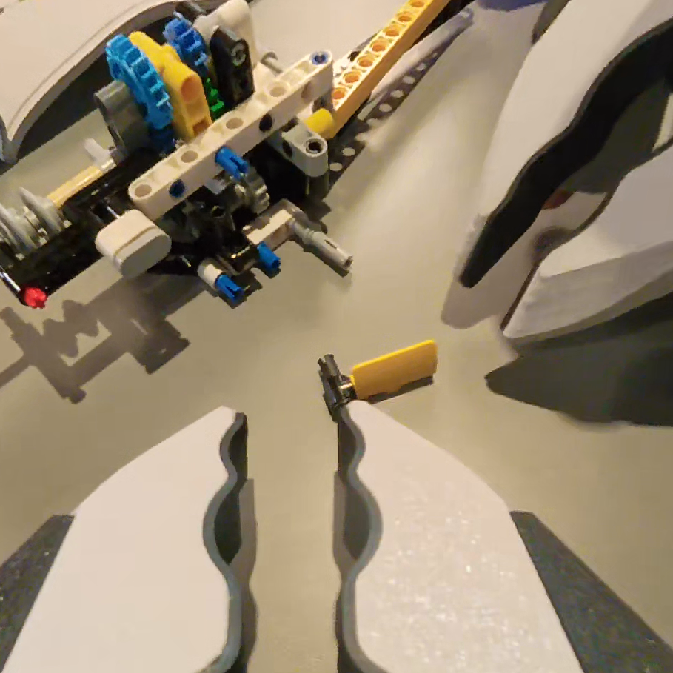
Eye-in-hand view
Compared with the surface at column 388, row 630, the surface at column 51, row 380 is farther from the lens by 4 inches.
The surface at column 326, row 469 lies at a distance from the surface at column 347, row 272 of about 3 inches.
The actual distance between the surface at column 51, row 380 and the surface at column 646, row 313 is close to 7 inches.
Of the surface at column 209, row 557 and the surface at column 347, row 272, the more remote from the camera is the surface at column 347, row 272.
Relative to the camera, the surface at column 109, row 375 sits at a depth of 7 inches.
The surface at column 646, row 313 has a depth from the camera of 7 inches.
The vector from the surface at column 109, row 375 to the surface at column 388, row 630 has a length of 5 inches.
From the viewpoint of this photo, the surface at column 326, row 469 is 6 inches away.
